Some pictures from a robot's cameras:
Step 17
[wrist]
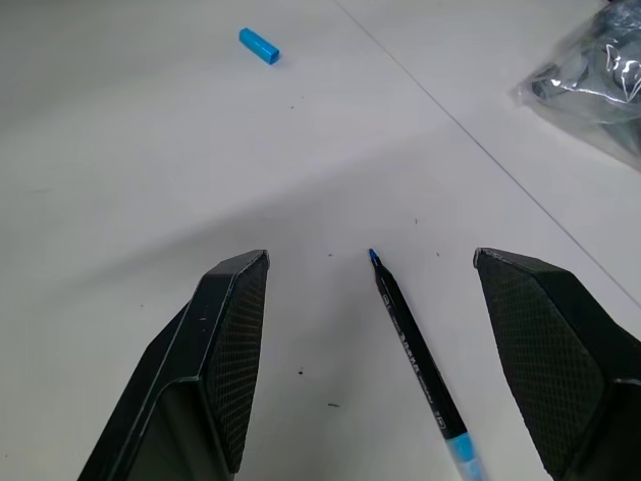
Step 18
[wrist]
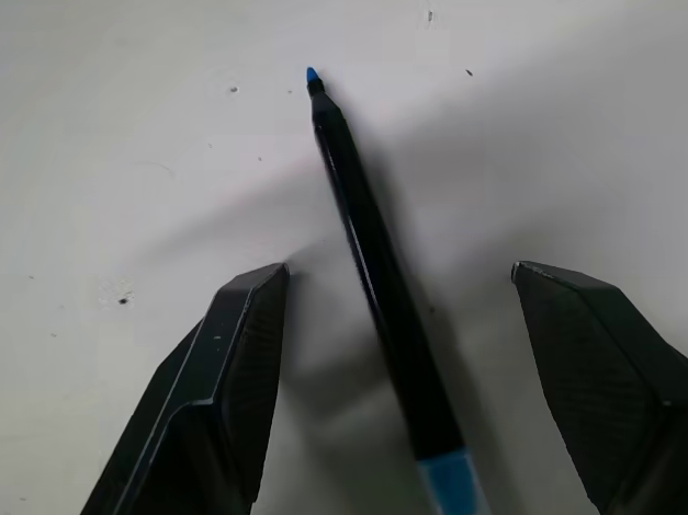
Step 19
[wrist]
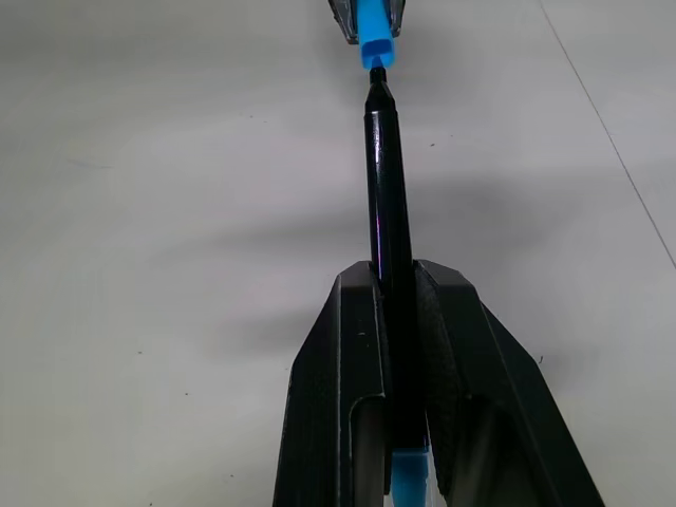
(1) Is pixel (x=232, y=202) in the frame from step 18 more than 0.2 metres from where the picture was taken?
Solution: no
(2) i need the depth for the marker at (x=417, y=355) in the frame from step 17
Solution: 0.216 metres or so.
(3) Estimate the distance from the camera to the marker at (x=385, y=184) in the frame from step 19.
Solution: 0.098 metres, roughly.
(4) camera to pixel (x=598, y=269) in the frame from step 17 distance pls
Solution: Roughly 0.294 metres.
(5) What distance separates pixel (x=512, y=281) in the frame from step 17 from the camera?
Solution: 0.084 metres or so.
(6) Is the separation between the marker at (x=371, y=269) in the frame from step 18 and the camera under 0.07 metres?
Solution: no
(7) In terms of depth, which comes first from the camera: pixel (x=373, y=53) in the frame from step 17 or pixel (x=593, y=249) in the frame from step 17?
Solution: Pixel (x=593, y=249) in the frame from step 17, I think.
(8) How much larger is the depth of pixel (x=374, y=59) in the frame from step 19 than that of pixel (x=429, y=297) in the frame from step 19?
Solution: Close to 0.035 metres.
